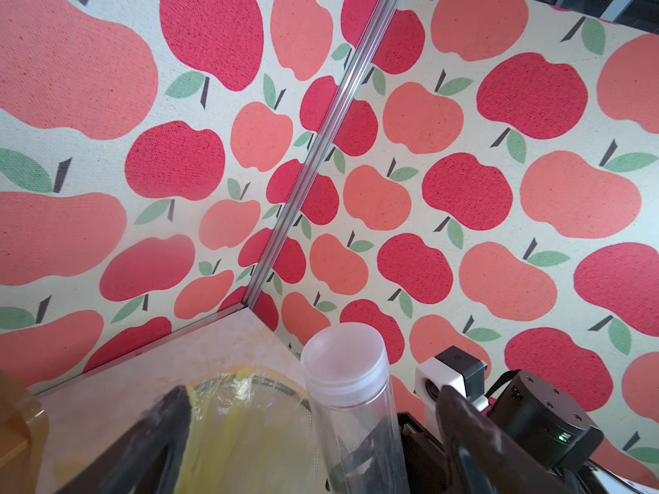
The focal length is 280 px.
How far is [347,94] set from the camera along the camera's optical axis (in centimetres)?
71.6

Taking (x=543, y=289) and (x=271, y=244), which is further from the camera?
(x=271, y=244)

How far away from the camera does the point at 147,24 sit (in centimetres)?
32.4

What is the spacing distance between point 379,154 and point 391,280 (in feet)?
1.013

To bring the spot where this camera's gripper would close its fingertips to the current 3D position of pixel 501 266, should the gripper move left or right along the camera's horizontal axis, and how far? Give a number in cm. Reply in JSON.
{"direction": "right", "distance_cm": 38.2}

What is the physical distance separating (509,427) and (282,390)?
9.30 inches

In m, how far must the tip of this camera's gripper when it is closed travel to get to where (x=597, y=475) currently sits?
0.258

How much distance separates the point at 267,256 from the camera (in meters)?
0.862

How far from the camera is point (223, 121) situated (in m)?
0.489

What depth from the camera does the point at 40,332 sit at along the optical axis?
0.398 meters

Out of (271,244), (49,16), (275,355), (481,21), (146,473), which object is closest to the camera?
(146,473)

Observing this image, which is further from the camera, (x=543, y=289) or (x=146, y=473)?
(x=543, y=289)

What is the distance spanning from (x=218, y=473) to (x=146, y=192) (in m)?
0.389

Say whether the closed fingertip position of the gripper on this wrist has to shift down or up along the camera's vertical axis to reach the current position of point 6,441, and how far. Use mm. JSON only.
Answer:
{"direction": "down", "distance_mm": 70}

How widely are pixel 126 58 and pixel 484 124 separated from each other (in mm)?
654

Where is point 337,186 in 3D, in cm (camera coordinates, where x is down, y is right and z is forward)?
(-15.8, 1.9, 76.9)

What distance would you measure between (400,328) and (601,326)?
390 mm

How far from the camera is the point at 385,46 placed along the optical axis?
68.1 cm

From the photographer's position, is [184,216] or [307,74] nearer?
[184,216]

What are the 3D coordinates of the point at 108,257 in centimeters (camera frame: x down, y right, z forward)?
(1.6, -36.3, 43.4)

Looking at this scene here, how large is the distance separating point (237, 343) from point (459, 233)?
0.614 m

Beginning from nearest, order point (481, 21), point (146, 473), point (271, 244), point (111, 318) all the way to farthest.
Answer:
point (146, 473) → point (111, 318) → point (481, 21) → point (271, 244)

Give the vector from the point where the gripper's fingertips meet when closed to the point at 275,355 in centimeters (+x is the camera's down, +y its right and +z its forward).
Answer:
(23.3, -14.8, 67.0)

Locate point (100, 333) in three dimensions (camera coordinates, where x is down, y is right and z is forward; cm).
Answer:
(15.0, -42.6, 49.2)

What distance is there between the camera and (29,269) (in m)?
0.345

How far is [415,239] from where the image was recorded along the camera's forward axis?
69.7cm

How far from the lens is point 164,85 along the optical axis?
37.6cm
